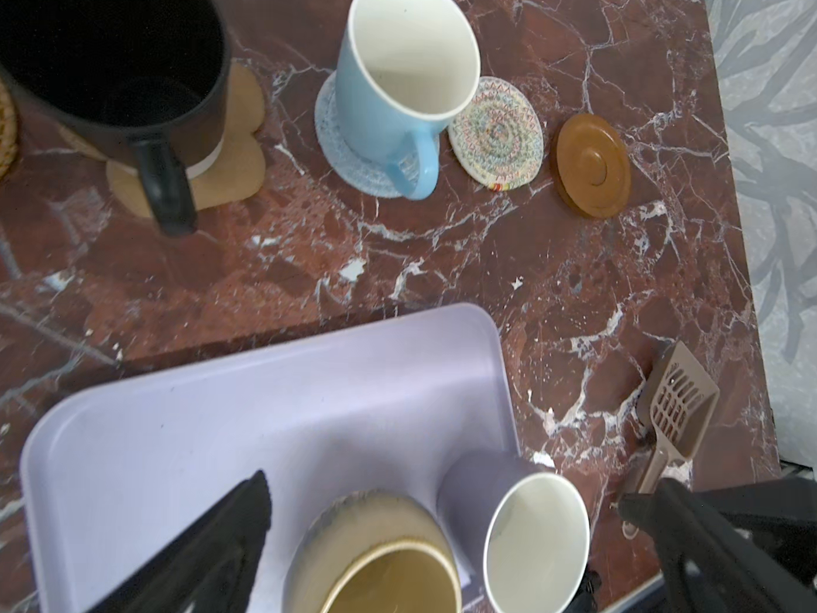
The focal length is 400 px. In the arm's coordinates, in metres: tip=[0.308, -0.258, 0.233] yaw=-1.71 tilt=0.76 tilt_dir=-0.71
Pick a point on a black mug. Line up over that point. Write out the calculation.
Black mug: at (95, 20)
Going straight down, the gripper lands at: (315, 395)
Gap right in the picture ~ -0.127 m
Gap up in the picture ~ 0.190 m
Picture right, in the arm's axes = (cos(yaw), sin(yaw)) = (cos(-1.71), sin(-1.71)) = (-0.139, -0.990)
Picture up, in the arm's axes = (-sin(yaw), cos(yaw)) = (0.990, -0.139)
Move = gap right * picture right + gap up * picture up = -0.127 * (-0.139, -0.990) + 0.190 * (0.990, -0.139) = (0.206, 0.099) m
New position = tip + move = (0.308, -0.258) + (0.206, 0.099) = (0.514, -0.159) m
Length of the move = sqrt(0.206**2 + 0.099**2) = 0.229 m
Lined up to begin with (within 0.02 m)? 0.229 >= 0.02, so no
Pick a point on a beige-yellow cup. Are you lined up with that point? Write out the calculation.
Beige-yellow cup: at (400, 571)
Going straight down, the gripper lands at: (315, 395)
Gap right in the picture ~ 0.056 m
Gap up in the picture ~ -0.110 m
Picture right, in the arm's axes = (cos(yaw), sin(yaw)) = (cos(-1.71), sin(-1.71)) = (-0.139, -0.990)
Picture up, in the arm's axes = (-sin(yaw), cos(yaw)) = (0.990, -0.139)
Move = gap right * picture right + gap up * picture up = 0.056 * (-0.139, -0.990) + (-0.110) * (0.990, -0.139) = (-0.117, -0.040) m
New position = tip + move = (0.308, -0.258) + (-0.117, -0.040) = (0.191, -0.298) m
Length of the move = sqrt((-0.117)**2 + (-0.040)**2) = 0.124 m
Lined up (within 0.02 m)? 0.124 >= 0.02, so no
